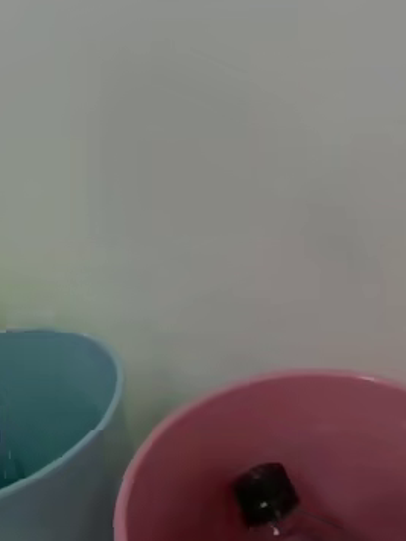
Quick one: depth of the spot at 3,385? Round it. 16in
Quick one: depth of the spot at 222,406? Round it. 12in
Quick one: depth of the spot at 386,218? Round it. 12in
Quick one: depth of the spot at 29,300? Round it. 20in
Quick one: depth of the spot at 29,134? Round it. 17in
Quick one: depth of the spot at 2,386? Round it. 16in
